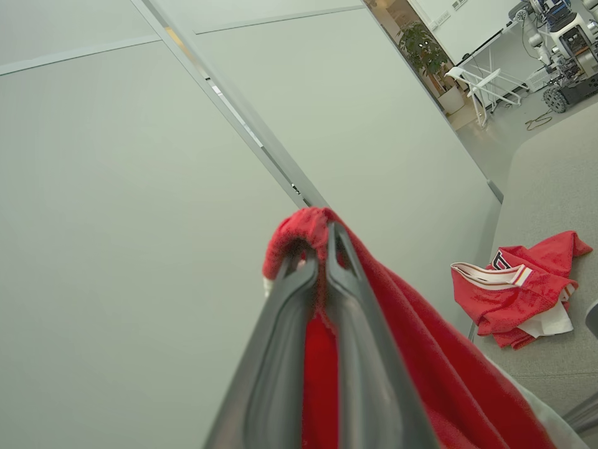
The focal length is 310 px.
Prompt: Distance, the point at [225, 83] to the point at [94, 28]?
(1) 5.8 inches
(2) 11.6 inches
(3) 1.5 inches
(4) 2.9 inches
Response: 2

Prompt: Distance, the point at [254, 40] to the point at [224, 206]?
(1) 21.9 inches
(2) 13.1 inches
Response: 1

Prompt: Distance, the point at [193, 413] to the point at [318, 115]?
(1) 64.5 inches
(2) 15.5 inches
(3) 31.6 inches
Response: 3

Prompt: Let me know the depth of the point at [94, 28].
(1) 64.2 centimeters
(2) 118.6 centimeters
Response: 1

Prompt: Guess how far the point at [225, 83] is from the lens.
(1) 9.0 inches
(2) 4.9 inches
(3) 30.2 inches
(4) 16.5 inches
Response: 3

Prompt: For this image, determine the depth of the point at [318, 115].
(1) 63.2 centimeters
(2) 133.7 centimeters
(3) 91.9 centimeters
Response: 3

